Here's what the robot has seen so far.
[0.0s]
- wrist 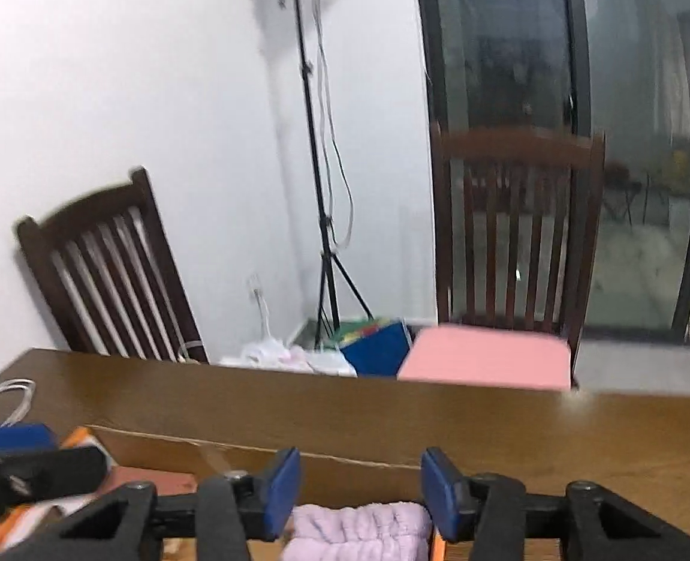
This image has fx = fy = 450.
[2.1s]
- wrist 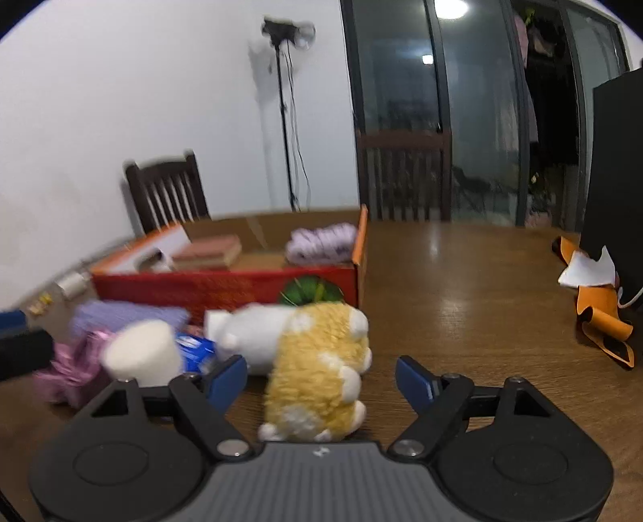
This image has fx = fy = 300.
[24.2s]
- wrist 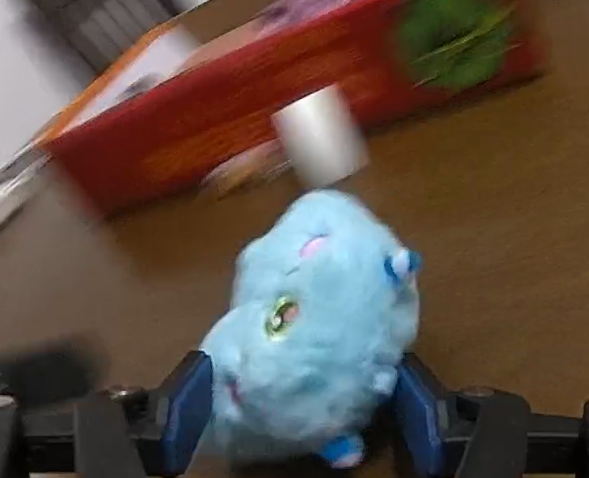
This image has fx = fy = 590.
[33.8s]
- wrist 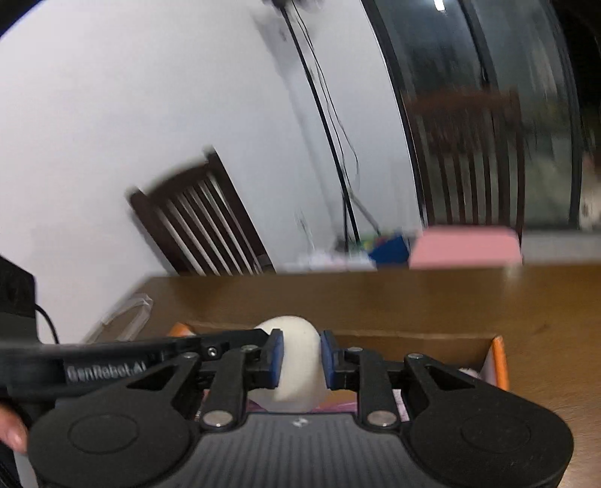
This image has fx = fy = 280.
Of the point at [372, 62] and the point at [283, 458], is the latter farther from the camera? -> No
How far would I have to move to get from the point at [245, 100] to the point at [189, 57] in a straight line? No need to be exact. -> ~37 cm
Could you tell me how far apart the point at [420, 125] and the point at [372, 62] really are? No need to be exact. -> ~76 cm
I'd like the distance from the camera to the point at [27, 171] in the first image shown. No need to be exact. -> ~69 cm
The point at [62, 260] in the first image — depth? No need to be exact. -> ~73 cm
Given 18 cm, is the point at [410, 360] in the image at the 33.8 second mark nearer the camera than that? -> Yes
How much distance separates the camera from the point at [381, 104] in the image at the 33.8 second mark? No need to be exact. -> ~132 cm
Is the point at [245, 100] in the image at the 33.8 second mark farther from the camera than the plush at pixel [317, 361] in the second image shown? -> Yes
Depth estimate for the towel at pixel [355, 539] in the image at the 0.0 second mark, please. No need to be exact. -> ~26 cm
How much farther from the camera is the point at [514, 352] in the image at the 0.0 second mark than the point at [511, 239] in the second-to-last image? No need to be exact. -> 74 cm
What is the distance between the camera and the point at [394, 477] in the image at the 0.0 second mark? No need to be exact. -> ~28 cm
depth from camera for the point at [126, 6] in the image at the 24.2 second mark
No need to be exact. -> ~108 cm
